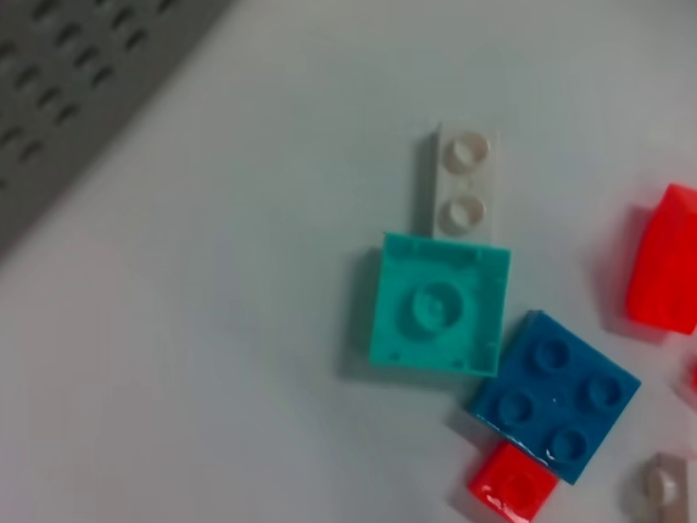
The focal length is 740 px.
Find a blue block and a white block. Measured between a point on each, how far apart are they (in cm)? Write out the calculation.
Blue block: pixel (558, 395), depth ≈ 18.5 cm
White block: pixel (467, 149), depth ≈ 18.9 cm
Gap in the image plane ≈ 6.6 cm
Depth gap = 18.9 - 18.5 = 0.4 cm
Straight-line distance = √(gap in the image plane² + depth gap²) = √(6.6² + 0.4²) = 6.6 cm
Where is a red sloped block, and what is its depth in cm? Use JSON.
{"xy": [695, 234], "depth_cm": 17.7}
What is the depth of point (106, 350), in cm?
18.6
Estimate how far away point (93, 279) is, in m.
0.186
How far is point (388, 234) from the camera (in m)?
0.182
